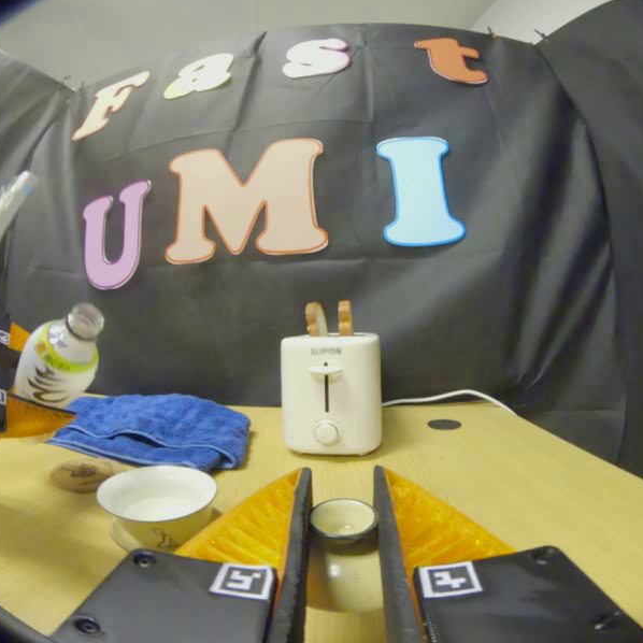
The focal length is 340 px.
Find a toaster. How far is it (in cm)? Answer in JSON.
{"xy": [331, 391], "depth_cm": 45.0}
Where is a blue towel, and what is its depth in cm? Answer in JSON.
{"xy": [157, 428], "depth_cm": 41.3}
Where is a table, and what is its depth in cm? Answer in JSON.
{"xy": [517, 475], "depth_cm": 33.6}
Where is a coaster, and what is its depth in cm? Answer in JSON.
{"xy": [77, 474], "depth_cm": 27.4}
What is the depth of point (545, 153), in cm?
68.9
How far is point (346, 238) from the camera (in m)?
0.782
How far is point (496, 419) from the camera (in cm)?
59.6
